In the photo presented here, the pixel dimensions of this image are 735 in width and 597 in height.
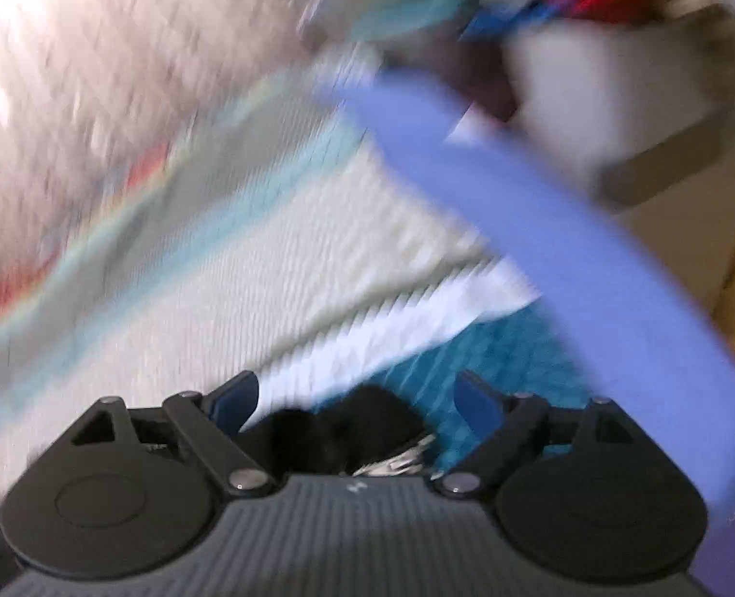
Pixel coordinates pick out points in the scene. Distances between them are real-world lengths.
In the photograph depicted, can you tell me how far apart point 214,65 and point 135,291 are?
0.93 metres

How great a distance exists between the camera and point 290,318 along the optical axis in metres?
0.28

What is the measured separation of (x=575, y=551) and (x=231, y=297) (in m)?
0.36

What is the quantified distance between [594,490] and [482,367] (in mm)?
130

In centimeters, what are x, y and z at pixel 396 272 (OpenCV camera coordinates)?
(2.0, -1.8, 25.0)

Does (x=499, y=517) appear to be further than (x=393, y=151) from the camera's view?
No

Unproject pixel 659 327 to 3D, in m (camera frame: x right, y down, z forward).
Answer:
(0.145, 0.015, 0.136)

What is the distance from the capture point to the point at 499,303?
0.19 m

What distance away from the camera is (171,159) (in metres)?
0.73

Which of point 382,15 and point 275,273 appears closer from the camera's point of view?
point 275,273

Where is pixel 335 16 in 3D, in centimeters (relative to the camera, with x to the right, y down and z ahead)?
(-8.5, -77.6, 77.1)

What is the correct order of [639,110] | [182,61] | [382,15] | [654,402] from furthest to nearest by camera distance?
[182,61] > [382,15] > [639,110] > [654,402]

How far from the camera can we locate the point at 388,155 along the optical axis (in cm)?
38.9

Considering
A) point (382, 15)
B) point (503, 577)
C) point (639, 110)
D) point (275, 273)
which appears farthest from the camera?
point (382, 15)

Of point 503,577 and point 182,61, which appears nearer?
point 503,577

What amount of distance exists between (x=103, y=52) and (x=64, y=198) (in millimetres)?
602

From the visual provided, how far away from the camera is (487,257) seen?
0.22 metres

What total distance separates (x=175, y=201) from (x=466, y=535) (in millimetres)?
691

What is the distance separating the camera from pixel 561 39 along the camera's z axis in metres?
0.20

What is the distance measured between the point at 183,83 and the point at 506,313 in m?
1.33

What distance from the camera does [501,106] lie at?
1.257ft

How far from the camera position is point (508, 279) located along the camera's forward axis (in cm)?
20.1

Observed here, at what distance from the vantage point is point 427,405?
6.87 inches
